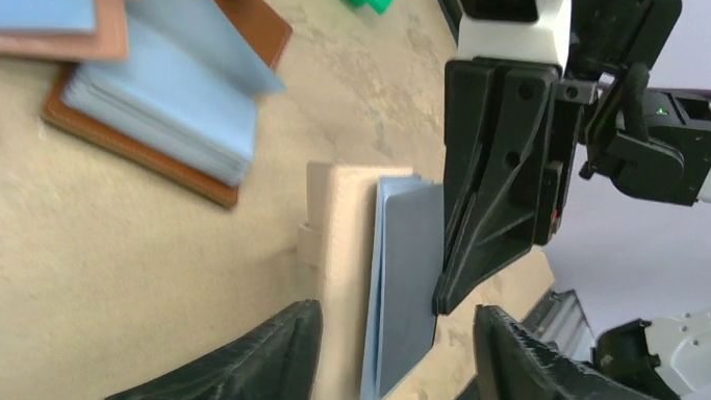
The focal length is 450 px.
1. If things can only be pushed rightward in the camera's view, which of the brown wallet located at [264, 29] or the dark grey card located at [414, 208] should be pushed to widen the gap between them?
the dark grey card
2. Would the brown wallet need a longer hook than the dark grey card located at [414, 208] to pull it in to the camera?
yes
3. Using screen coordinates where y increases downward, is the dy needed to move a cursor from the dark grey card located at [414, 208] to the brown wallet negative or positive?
negative
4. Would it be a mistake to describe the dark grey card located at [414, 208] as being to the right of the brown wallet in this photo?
no
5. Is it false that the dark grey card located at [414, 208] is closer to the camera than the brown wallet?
no
